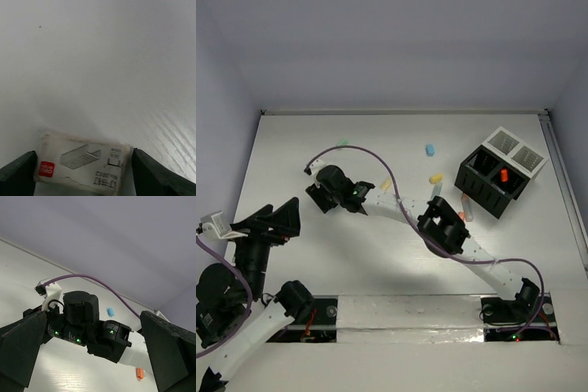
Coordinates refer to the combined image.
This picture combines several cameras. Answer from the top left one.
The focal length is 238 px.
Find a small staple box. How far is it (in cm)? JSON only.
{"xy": [82, 166], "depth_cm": 13.4}
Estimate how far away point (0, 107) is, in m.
0.152
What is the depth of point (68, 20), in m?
0.154
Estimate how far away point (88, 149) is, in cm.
13.5
